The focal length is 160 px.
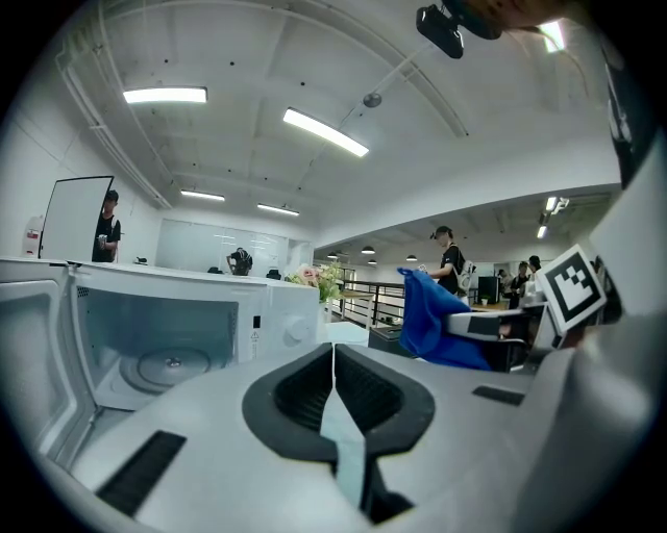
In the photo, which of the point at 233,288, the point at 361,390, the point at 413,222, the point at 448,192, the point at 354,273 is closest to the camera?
the point at 361,390

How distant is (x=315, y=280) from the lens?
0.43m

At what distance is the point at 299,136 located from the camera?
2.63 metres

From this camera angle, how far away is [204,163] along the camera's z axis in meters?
3.16

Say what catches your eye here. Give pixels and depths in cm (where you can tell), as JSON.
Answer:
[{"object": "plate", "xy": [168, 364]}, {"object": "blue cloth", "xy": [431, 323], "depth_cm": 17.1}]

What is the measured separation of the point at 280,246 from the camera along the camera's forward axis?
558.2 centimetres

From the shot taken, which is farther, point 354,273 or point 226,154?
point 354,273

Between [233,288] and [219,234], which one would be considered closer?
[233,288]

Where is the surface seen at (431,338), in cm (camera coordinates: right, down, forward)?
(12.3, 9.0, 16.8)

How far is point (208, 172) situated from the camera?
3538 mm

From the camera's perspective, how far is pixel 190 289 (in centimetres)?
18.7

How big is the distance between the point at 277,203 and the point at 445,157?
17.554 feet

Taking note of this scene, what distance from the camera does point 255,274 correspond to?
5.08 meters

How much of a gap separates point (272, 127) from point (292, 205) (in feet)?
11.27

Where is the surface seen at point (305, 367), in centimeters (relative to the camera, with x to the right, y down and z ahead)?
(-1.5, 5.4, 7.5)

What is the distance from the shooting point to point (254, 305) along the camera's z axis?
253mm

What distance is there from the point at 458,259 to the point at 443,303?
2.10 meters

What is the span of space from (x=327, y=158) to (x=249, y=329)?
156.65 inches
